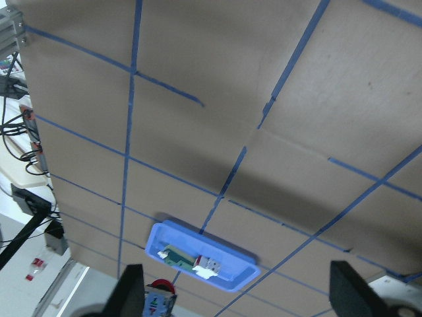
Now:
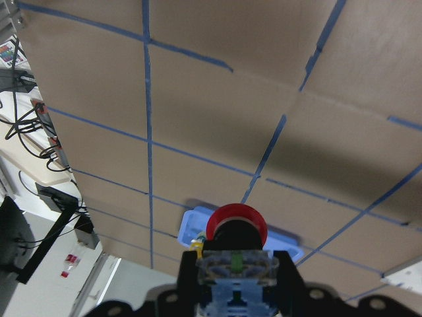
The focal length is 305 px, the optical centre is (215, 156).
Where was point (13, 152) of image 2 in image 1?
out of view
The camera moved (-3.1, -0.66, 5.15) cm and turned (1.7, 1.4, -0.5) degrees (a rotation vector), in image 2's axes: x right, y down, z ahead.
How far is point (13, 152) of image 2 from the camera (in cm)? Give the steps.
Same point in image 1: out of view, so can't triangulate
Depth by eye ≈ 84.3 cm
